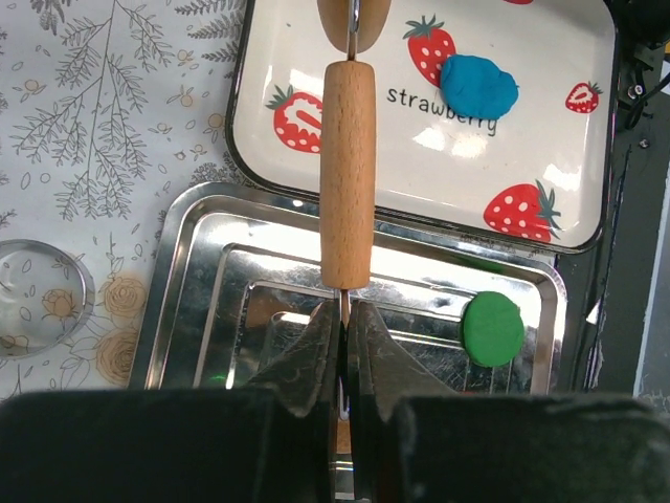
I'd like the distance from the camera to the spot at pixel 440,137. Answer in a sentence.

From the viewpoint of this photo, the spot at pixel 440,137 is 15.3 in away.

Please determine how far apart the rolling pin at 347,173 and the spot at pixel 267,153 are. Answer in a sentence. It may not be in the frame, in which case answer "absent".

distance from the rolling pin at 347,173 to the spot at pixel 267,153 is roughly 8.6 in

ok so the strawberry tray at 540,137 and the spot at pixel 258,334, which one is further away from the camera in this shot
Answer in a sentence. It may not be in the frame, in which case answer "absent".

When the strawberry tray at 540,137 and the spot at pixel 258,334 are compared by camera distance, the farther is the strawberry tray at 540,137.

Tell me the distance from the viewpoint to the spot at pixel 305,271. Answer in a sentence.

The spot at pixel 305,271 appears at a camera distance of 13.8 in.

depth check: the spot at pixel 73,227 vs the green disc, which is farther
Answer in a sentence. It may not be in the frame, in which case answer "absent".

Looking at the spot at pixel 73,227 and the green disc, the one further back is the green disc.

how far away is the table cover at 70,116 from the camera in this shot
Answer in a sentence. It may not be in the frame, in which case answer "absent".

Seen from the camera, the table cover at 70,116 lies at a depth of 12.4 in.

